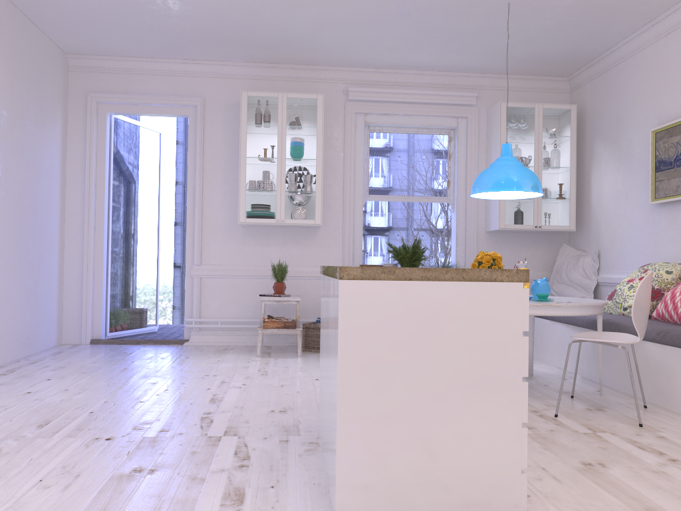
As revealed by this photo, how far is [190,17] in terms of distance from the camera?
16.5 feet

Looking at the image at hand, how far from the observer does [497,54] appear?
228 inches

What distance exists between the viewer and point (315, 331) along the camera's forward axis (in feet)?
19.4

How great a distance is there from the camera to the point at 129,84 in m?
6.08

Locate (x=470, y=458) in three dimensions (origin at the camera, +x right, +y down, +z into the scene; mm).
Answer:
(439, 686, 1990)

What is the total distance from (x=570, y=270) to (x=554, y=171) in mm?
1032

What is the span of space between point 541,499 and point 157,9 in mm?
4574

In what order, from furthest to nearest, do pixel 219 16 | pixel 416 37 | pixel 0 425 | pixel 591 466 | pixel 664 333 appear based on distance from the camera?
pixel 416 37, pixel 219 16, pixel 664 333, pixel 0 425, pixel 591 466

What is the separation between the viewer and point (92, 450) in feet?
8.67

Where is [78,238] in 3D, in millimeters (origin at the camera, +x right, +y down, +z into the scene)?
(-2667, -173, 6011)

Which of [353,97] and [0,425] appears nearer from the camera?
[0,425]

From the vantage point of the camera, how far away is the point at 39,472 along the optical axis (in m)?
2.35

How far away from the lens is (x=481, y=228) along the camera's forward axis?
21.0 feet

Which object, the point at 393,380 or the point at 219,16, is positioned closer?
the point at 393,380

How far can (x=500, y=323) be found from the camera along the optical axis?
2.01 metres

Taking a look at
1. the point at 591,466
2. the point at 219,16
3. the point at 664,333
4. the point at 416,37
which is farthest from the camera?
the point at 416,37

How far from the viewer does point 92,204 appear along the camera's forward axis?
6013mm

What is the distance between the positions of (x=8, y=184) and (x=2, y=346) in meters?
1.31

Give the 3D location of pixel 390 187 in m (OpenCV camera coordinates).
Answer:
(0.55, -0.74, 6.46)

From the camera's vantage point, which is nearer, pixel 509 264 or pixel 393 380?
pixel 393 380

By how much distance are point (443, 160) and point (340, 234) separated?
1.43 m

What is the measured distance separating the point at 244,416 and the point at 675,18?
4500 mm

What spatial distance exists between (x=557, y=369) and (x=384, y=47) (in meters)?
3.33
